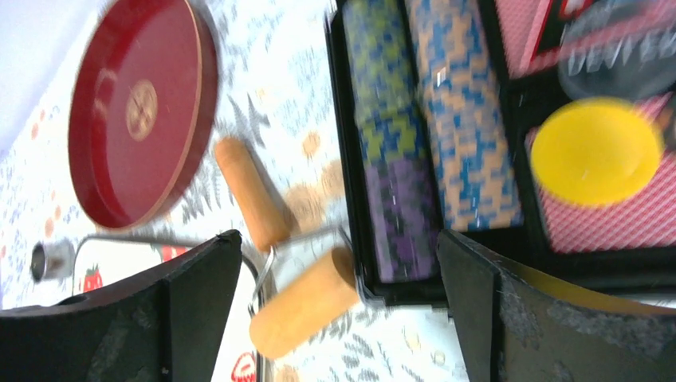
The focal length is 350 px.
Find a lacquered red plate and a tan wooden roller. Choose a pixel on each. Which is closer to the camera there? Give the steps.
Lacquered red plate: pixel (144, 97), depth ≈ 42.5 cm
Tan wooden roller: pixel (320, 296), depth ≈ 22.3 cm
Comparison: 22.3 < 42.5
Answer: tan wooden roller
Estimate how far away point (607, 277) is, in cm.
14.5
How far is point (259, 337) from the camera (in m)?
0.245
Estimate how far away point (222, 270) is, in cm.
12.7
